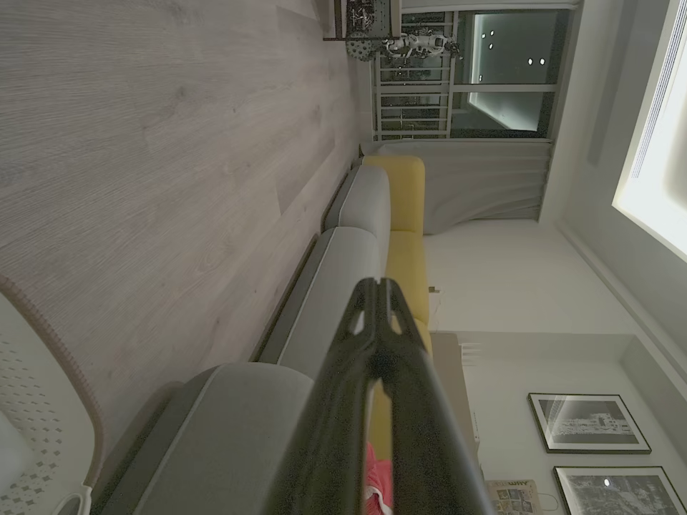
The distance between the lens and the spot at (637, 70) is 2.70 m.
The spot at (100, 288) appears at a camera distance of 0.62 m.
As for the spot at (446, 309) and the spot at (471, 255), the farther away is the spot at (471, 255).
Straight-line distance, the spot at (637, 70) to the spot at (100, 288): 4.05 m.
Looking through the camera, the spot at (446, 87) is about 3.61 m away.
